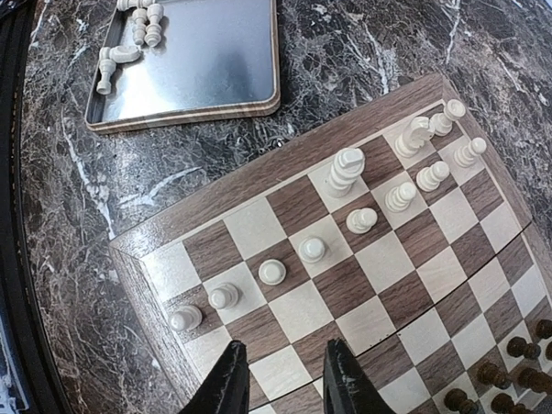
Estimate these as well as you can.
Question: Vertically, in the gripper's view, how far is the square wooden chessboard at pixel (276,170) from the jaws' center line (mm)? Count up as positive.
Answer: 13

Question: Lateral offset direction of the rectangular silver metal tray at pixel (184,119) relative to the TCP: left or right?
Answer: left

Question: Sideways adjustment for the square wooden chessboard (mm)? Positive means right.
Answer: -6

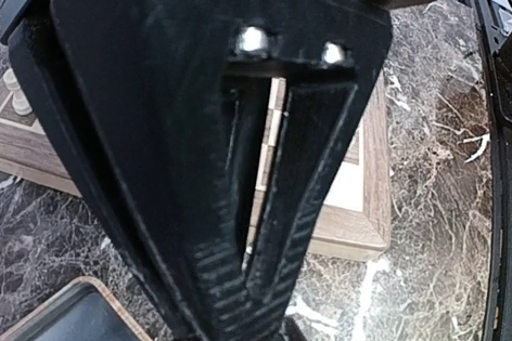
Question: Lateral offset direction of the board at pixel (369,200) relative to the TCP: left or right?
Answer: right

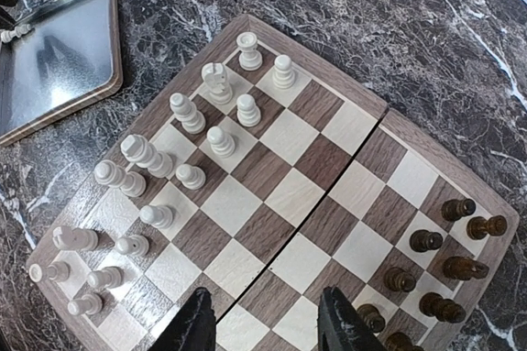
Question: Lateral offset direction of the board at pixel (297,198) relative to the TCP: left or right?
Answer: right

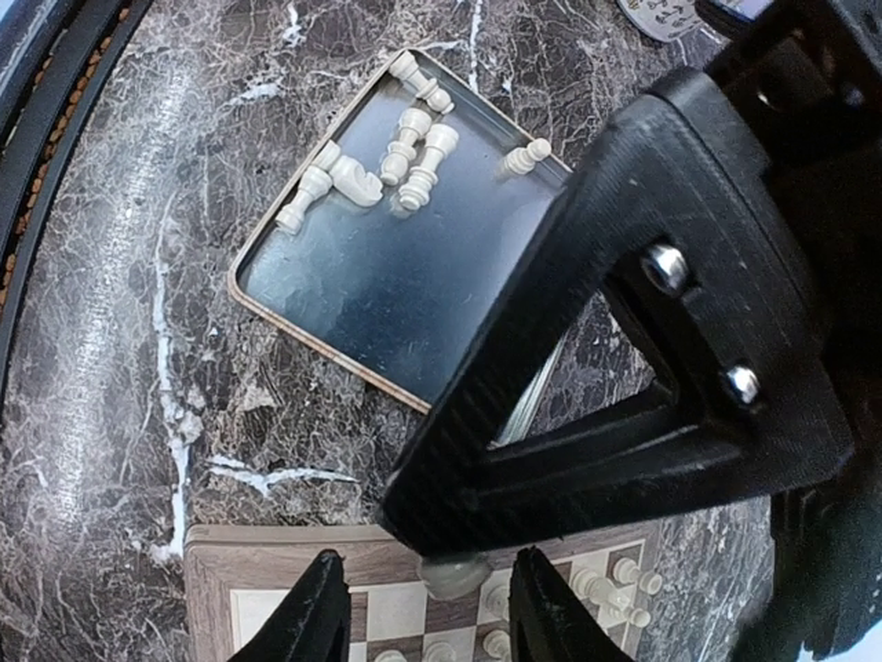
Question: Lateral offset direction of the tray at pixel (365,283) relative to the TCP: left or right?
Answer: left

